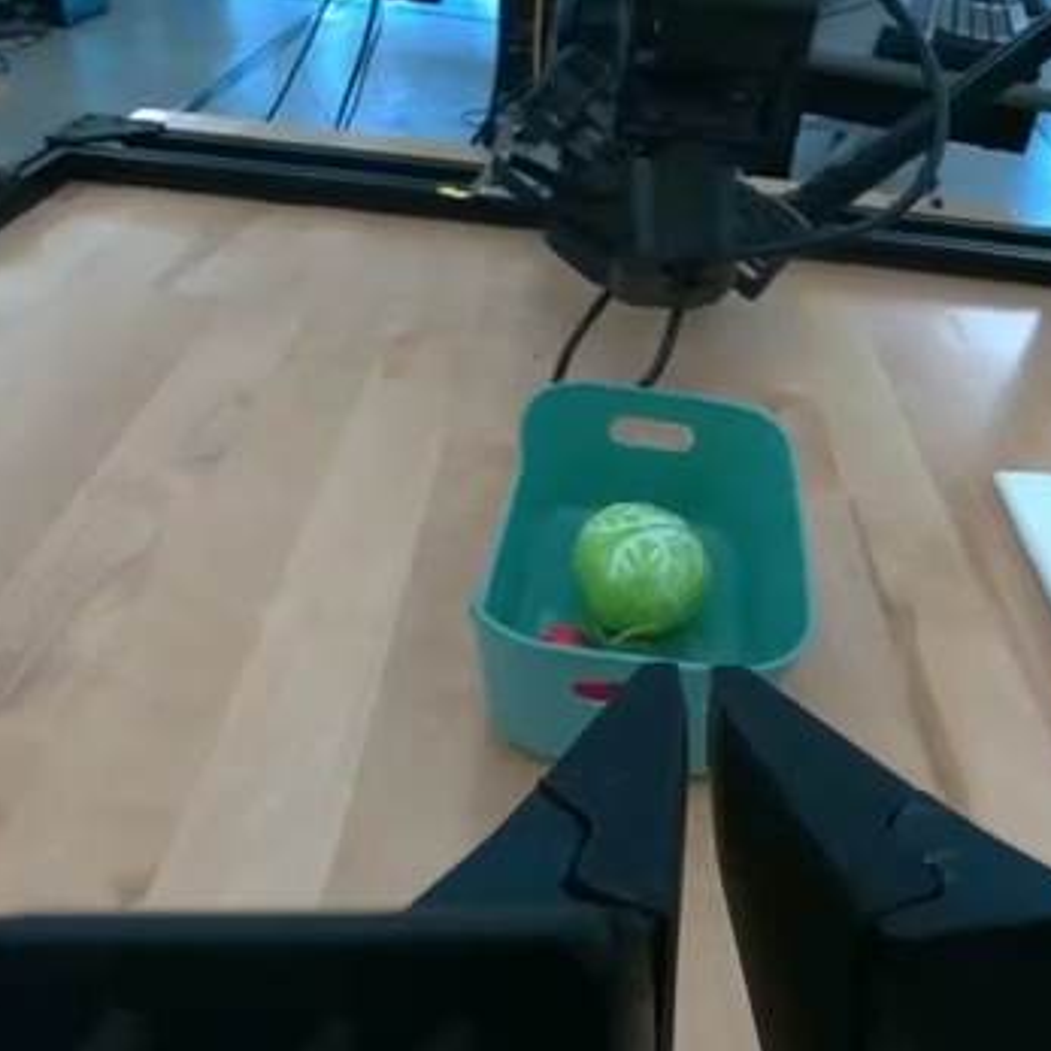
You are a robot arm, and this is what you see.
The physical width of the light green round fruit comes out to 0.045 m.
